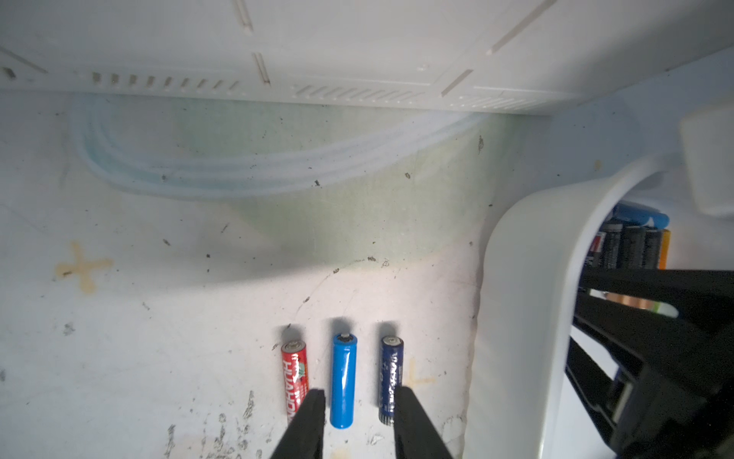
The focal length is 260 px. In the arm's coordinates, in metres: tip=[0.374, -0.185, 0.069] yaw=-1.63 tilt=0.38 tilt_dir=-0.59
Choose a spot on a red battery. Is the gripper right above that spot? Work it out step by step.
Red battery: pixel (294, 349)
Going straight down, the gripper lands at: (341, 322)
Gap right in the image ~ -0.027 m
Gap up in the image ~ -0.009 m
Image right, in the arm's axes = (cos(yaw), sin(yaw)) = (cos(-1.63), sin(-1.63)) = (-0.059, -0.998)
Image up, in the arm's axes = (-sin(yaw), cos(yaw)) = (0.998, -0.059)
Move = gap right * image right + gap up * image up = -0.027 * (-0.059, -0.998) + (-0.009) * (0.998, -0.059) = (-0.007, 0.027) m
Target = tip + move = (0.374, -0.185) + (-0.007, 0.027) = (0.367, -0.158) m
Length of the move = sqrt((-0.007)**2 + 0.027**2) = 0.028 m
Lined up (within 0.02 m)? 0.028 >= 0.02, so no
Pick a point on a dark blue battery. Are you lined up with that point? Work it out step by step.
Dark blue battery: pixel (391, 365)
Going straight down, the gripper lands at: (341, 322)
Gap right in the image ~ 0.026 m
Gap up in the image ~ -0.022 m
Image right, in the arm's axes = (cos(yaw), sin(yaw)) = (cos(-1.63), sin(-1.63)) = (-0.059, -0.998)
Image up, in the arm's axes = (-sin(yaw), cos(yaw)) = (0.998, -0.059)
Move = gap right * image right + gap up * image up = 0.026 * (-0.059, -0.998) + (-0.022) * (0.998, -0.059) = (-0.023, -0.025) m
Target = tip + move = (0.374, -0.185) + (-0.023, -0.025) = (0.351, -0.210) m
Length of the move = sqrt((-0.023)**2 + (-0.025)**2) = 0.034 m
Lined up (within 0.02 m)? 0.034 >= 0.02, so no
